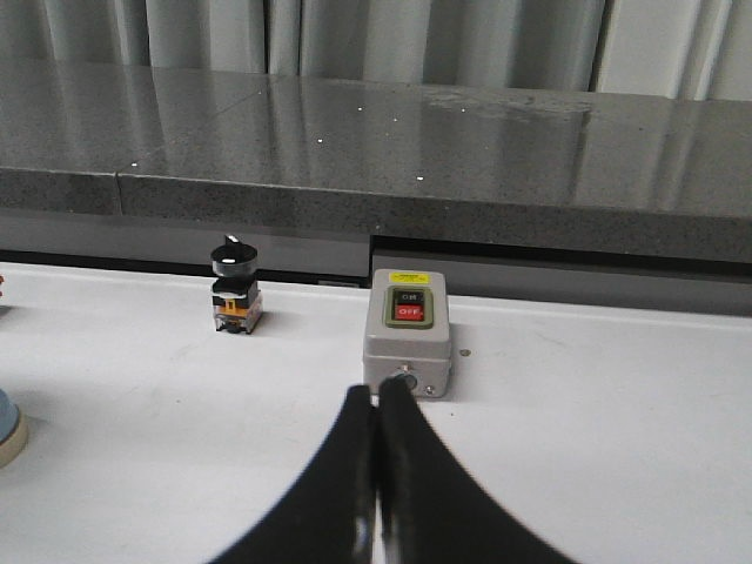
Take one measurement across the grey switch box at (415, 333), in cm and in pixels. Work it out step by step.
Real size: about 5.5 cm
Edges: (365, 331), (449, 335)
Size in the image = sqrt((449 - 365)^2 + (335 - 331)^2) = 84 px
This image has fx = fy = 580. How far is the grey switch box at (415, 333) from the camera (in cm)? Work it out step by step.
Distance from the camera = focal length * real size / size in the image = 580 * 5.5 / 84 = 38.0 cm
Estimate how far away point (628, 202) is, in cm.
49.6
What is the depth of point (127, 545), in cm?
29.1
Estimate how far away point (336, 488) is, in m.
0.076
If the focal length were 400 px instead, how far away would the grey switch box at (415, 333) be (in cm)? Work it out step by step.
Distance from the camera = focal length * real size / size in the image = 400 * 5.5 / 84 = 26.2 cm
